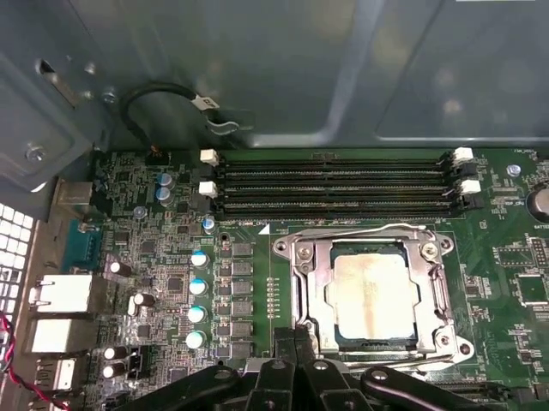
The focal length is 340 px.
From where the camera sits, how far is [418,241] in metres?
0.19

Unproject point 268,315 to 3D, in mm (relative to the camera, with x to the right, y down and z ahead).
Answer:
(-2, 56, 180)

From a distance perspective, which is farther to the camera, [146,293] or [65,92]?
[146,293]

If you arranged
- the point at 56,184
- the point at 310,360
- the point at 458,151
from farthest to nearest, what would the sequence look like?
1. the point at 458,151
2. the point at 56,184
3. the point at 310,360

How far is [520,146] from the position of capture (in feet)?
0.71

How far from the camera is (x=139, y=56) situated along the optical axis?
0.14 m

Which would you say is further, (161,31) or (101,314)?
(101,314)

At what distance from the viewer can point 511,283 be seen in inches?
7.38

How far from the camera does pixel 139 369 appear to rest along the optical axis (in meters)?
0.16

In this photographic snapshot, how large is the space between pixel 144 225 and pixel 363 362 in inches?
5.48

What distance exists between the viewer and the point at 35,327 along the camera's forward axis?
0.15 m

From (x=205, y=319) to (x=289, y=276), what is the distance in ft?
0.16

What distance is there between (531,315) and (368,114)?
0.460ft

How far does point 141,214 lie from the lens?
0.20 m

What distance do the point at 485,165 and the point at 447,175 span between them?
0.108 ft

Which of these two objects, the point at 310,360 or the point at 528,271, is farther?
the point at 528,271

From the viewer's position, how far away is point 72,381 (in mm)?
156

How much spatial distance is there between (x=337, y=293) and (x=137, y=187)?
0.13 meters

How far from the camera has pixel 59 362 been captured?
0.16 meters

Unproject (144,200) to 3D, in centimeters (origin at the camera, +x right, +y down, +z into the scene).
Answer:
(-7.6, -0.5, 20.0)

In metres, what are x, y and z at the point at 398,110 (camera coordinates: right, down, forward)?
(0.067, -0.053, 0.181)

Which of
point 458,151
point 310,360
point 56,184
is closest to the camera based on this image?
point 310,360

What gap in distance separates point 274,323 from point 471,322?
106 mm
